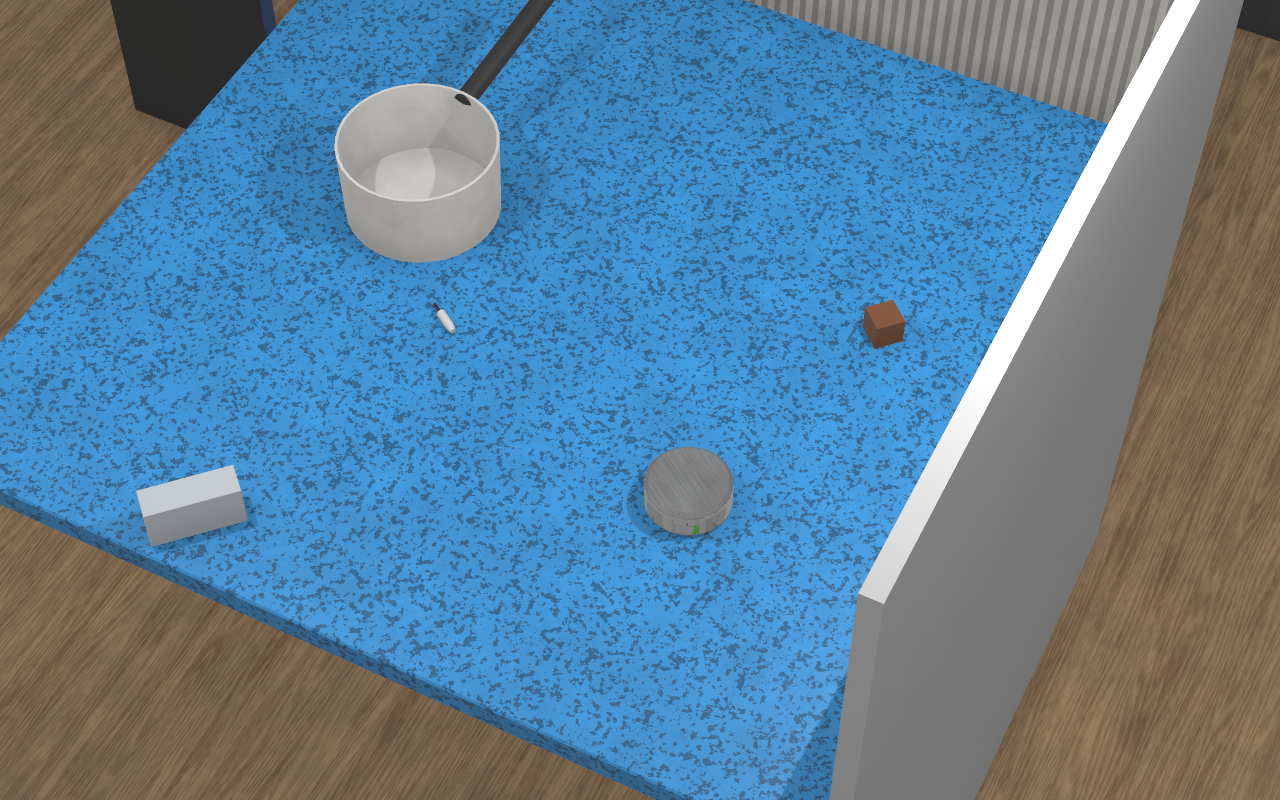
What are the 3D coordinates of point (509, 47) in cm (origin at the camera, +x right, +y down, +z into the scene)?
(-13.8, -37.4, 247.7)

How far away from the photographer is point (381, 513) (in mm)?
2231

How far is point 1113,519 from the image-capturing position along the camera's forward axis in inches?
123.87

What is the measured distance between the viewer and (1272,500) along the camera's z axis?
3167mm

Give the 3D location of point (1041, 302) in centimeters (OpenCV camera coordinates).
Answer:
(31.6, -7.7, 183.6)

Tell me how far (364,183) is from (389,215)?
131mm

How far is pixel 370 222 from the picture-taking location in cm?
240.0

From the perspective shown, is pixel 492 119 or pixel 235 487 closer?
pixel 235 487

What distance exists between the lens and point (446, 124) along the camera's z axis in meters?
2.49

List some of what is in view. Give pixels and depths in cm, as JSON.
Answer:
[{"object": "can", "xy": [688, 491], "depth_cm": 220.4}, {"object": "cube", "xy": [884, 324], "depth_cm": 233.8}]

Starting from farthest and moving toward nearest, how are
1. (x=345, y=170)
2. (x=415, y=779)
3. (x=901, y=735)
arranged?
(x=415, y=779)
(x=345, y=170)
(x=901, y=735)

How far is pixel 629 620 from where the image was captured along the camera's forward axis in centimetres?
215.7

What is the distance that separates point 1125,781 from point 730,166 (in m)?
0.96

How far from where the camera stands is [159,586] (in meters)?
3.07

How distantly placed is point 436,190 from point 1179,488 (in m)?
1.23

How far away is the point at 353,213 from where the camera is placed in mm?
2418

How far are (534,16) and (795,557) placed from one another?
68.2cm
